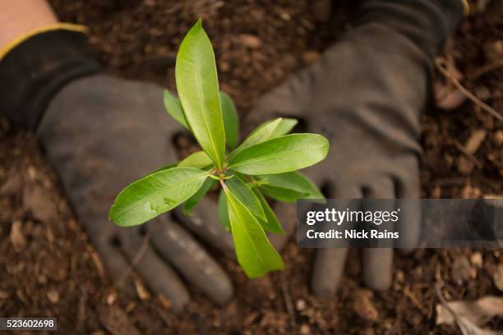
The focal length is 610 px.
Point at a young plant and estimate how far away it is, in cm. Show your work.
Pixel: (225, 162)
Edges: (178, 51), (277, 268)
Span in the image = sqrt((277 - 178)^2 + (268 - 51)^2) = 239 px
Real span ≈ 13.7 cm
Depth = focal length * real span / span in the image = 610 * 13.7 / 239 = 35.0 cm
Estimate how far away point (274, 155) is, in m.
0.35
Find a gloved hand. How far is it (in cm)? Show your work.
Pixel: (117, 157)
Edges: (71, 83), (216, 301)
Span in the image = sqrt((216 - 71)^2 + (301 - 83)^2) = 262 px
Real span ≈ 22.5 cm
Depth = focal length * real span / span in the image = 610 * 22.5 / 262 = 52.4 cm
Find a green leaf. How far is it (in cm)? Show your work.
Pixel: (201, 93)
Edges: (190, 30), (218, 167)
Span in the image = sqrt((218 - 190)^2 + (167 - 30)^2) = 140 px
Real span ≈ 7.9 cm
Depth = focal length * real span / span in the image = 610 * 7.9 / 140 = 34.4 cm
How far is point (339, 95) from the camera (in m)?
0.53
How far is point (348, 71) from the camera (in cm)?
53.2
